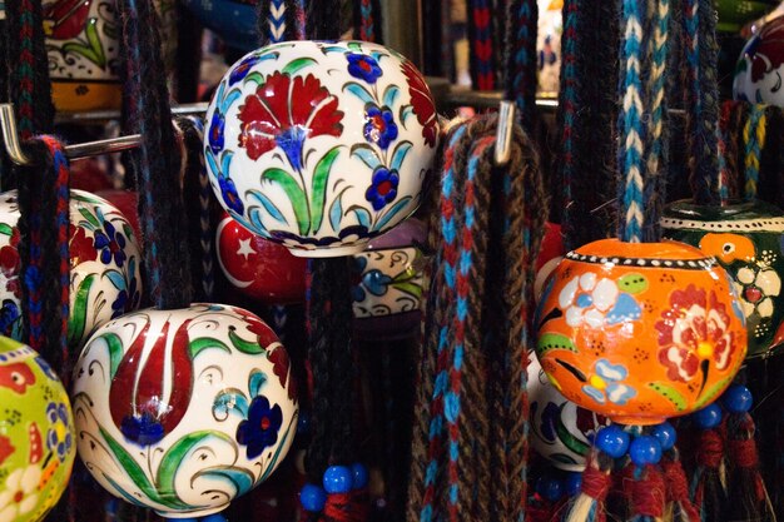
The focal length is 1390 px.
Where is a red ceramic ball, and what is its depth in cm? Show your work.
Location: (259, 266)
Opposite edges: (217, 233), (303, 298)
Apparent size = √((303 − 217)² + (298 − 233)²) = 108 px
Physical size ≈ 5.6 cm
Distance = focal length × physical size / apparent size = 1390 × 5.6 / 108 = 72.1 cm
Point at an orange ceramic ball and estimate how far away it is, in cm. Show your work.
Location: (639, 329)
Opposite edges: (536, 322), (744, 337)
Apparent size = √((744 − 536)² + (337 − 322)²) = 209 px
Physical size ≈ 8.8 cm
Distance = focal length × physical size / apparent size = 1390 × 8.8 / 209 = 58.5 cm
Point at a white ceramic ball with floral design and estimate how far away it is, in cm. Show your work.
Location: (319, 144)
Opposite edges: (207, 159), (437, 127)
Apparent size = √((437 − 207)² + (159 − 127)²) = 232 px
Physical size ≈ 10.0 cm
Distance = focal length × physical size / apparent size = 1390 × 10.0 / 232 = 59.9 cm
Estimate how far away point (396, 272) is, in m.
0.75
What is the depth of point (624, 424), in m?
0.61
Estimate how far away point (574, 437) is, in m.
0.66
